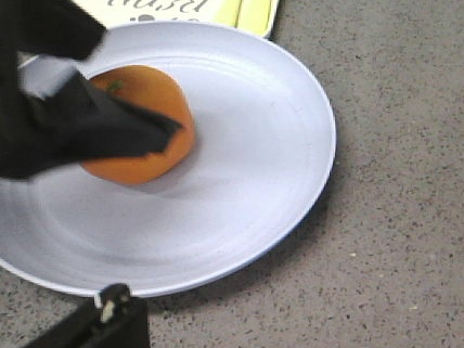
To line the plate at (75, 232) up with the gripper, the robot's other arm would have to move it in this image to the right.
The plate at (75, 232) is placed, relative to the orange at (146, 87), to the left in this shot.
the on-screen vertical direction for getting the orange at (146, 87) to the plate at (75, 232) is down
